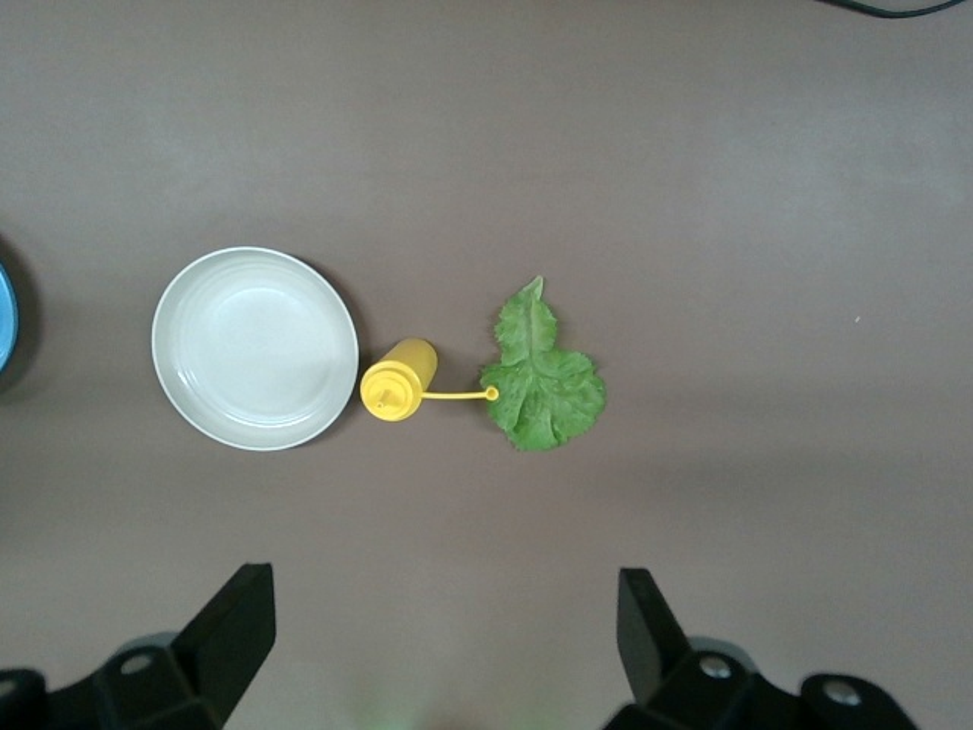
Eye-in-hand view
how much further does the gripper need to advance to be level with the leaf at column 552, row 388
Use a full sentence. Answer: Moving straight along its axis, the tool tip reaches the level of the leaf at column 552, row 388 after 41.8 cm.
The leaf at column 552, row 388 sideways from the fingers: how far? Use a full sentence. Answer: To line the gripper up with the leaf at column 552, row 388, it needs to move 7.6 cm to the right.
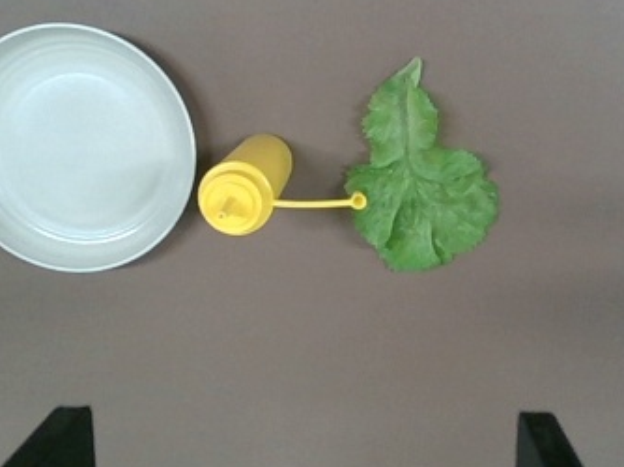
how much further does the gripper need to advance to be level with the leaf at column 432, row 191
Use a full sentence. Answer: Moving straight along its axis, the tool tip reaches the level of the leaf at column 432, row 191 after 42.0 cm.
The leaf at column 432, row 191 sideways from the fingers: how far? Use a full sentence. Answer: To line the gripper up with the leaf at column 432, row 191, it needs to move 7.3 cm to the right.
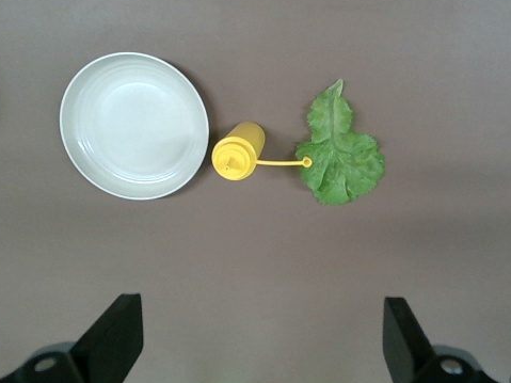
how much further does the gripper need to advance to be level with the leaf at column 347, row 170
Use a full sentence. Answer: Moving straight along its axis, the tool tip reaches the level of the leaf at column 347, row 170 after 41.1 cm.
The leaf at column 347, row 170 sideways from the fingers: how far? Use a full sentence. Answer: To line the gripper up with the leaf at column 347, row 170, it needs to move 8.9 cm to the right.
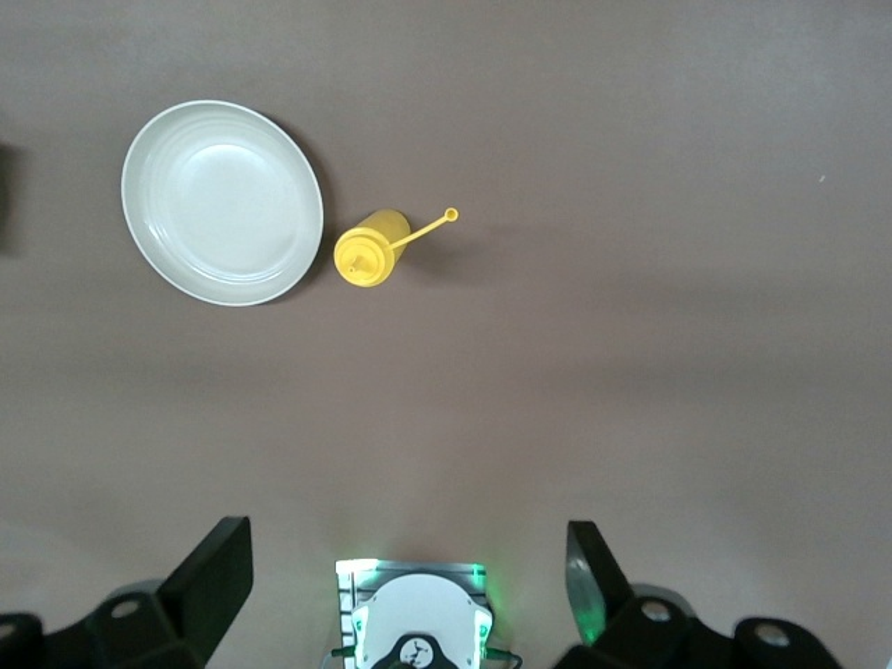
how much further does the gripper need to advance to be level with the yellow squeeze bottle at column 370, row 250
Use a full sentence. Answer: Moving straight along its axis, the tool tip reaches the level of the yellow squeeze bottle at column 370, row 250 after 25.7 cm.
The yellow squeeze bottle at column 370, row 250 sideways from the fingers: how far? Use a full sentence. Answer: To line the gripper up with the yellow squeeze bottle at column 370, row 250, it needs to move 4.7 cm to the left.
